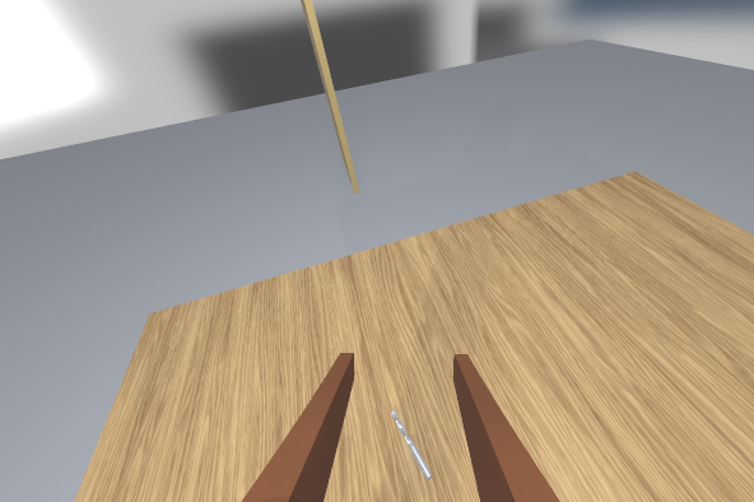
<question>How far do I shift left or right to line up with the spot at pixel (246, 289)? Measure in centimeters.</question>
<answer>25.9 centimeters to the left</answer>
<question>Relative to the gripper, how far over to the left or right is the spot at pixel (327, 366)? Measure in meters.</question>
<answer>0.097 meters to the left</answer>
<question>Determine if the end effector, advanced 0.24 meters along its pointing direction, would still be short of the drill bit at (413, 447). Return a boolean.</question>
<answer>false</answer>
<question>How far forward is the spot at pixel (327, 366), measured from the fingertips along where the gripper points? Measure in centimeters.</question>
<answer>around 21.9 centimeters</answer>
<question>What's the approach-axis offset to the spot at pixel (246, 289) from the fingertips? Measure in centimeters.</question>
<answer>around 33.4 centimeters</answer>
